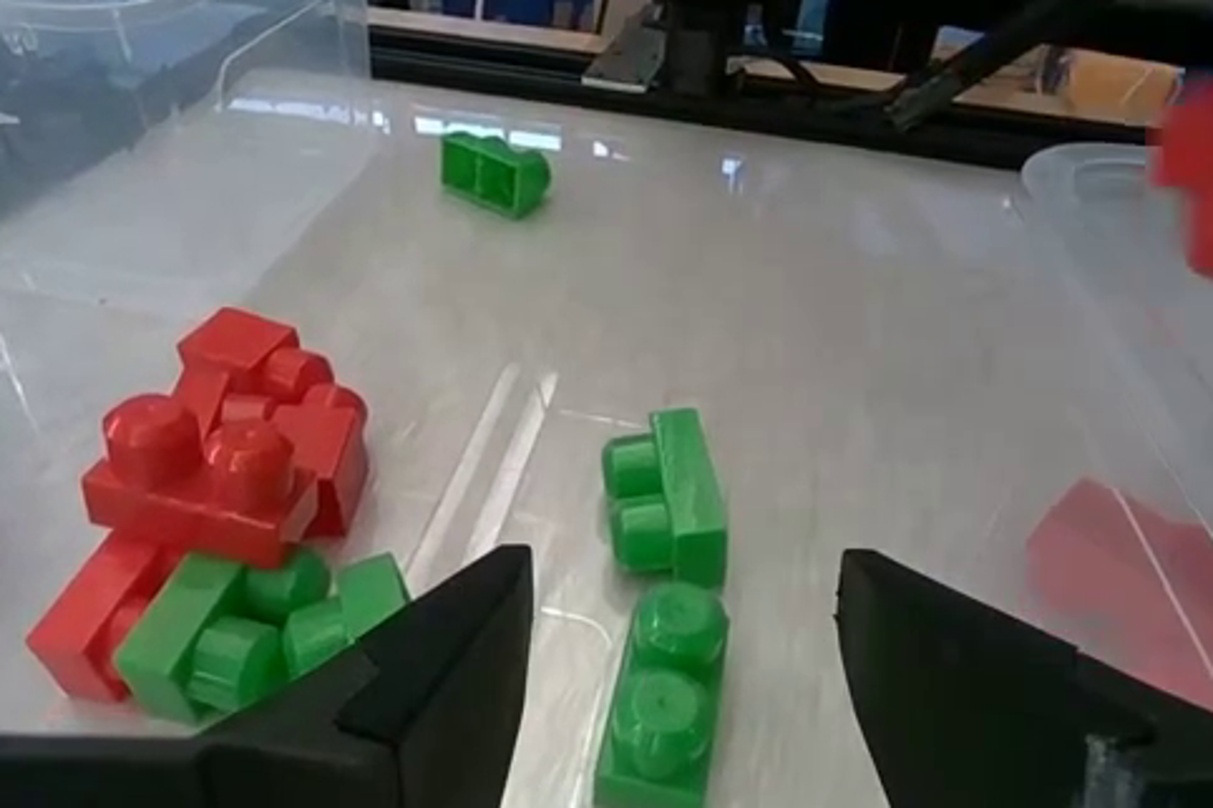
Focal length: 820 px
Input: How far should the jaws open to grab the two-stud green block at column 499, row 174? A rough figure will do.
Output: 4 cm
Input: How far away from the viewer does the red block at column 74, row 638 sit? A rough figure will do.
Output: 24 cm
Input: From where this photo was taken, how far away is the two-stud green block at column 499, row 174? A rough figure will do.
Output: 48 cm
